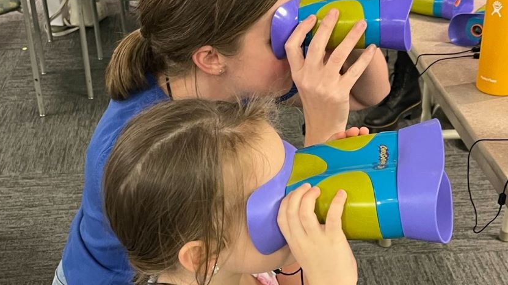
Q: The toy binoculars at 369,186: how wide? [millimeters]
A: I'd estimate 112 mm.
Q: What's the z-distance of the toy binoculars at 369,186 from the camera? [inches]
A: Approximately 46.1 in.
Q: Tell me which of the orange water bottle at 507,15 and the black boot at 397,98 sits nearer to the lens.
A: Looks like the orange water bottle.
